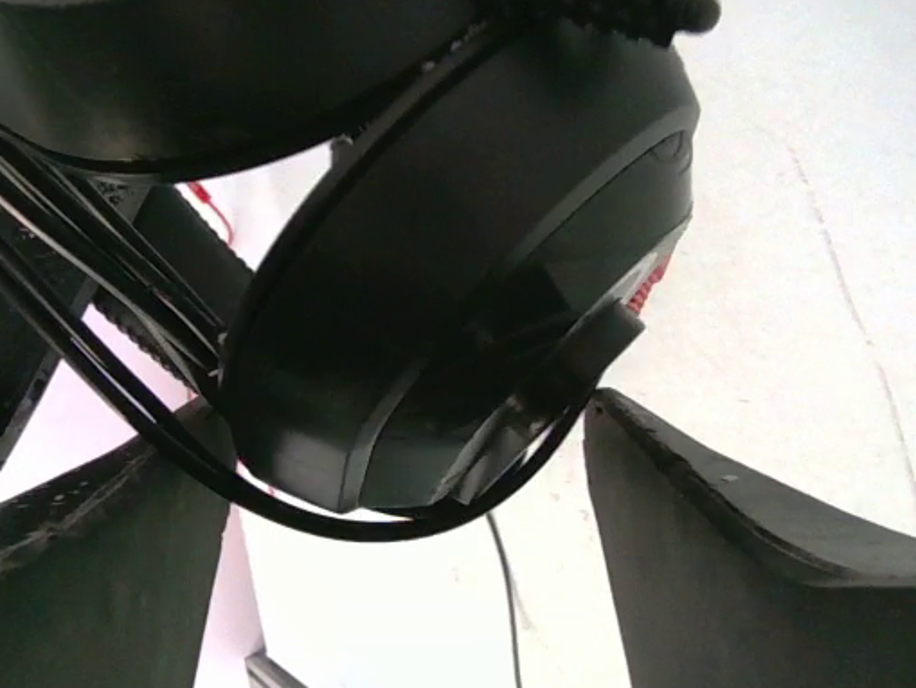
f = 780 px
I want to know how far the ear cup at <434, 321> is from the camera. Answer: 93 millimeters
